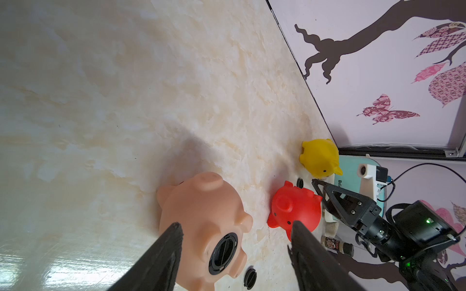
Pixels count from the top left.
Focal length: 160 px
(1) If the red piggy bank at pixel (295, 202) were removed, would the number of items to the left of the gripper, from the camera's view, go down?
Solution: No.
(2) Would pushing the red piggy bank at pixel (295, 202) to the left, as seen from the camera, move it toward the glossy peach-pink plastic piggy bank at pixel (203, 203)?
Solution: Yes.
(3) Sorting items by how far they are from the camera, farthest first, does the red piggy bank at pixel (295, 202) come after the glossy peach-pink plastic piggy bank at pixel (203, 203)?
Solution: No.
